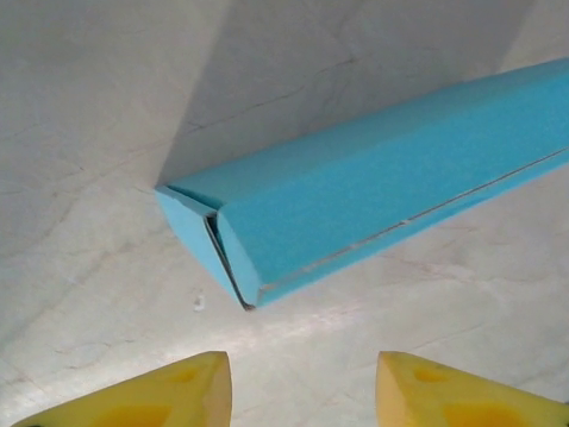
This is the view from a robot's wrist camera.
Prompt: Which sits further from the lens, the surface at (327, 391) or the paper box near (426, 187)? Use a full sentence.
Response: Comparing the paper box near (426, 187) with the surface at (327, 391), the object at greater depth is the surface at (327, 391).

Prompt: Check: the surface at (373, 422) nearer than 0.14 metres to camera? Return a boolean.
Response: false

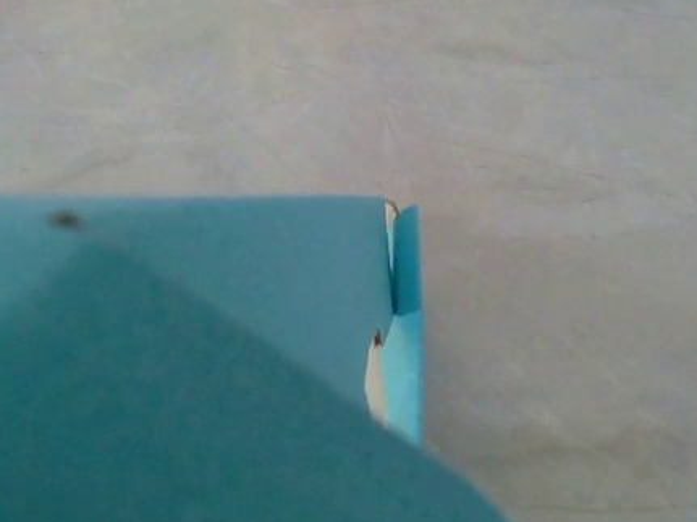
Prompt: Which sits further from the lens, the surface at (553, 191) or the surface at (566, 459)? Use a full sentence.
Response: Comparing the surface at (566, 459) with the surface at (553, 191), the object at greater depth is the surface at (553, 191).

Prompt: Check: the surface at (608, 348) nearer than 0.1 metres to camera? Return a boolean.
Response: false

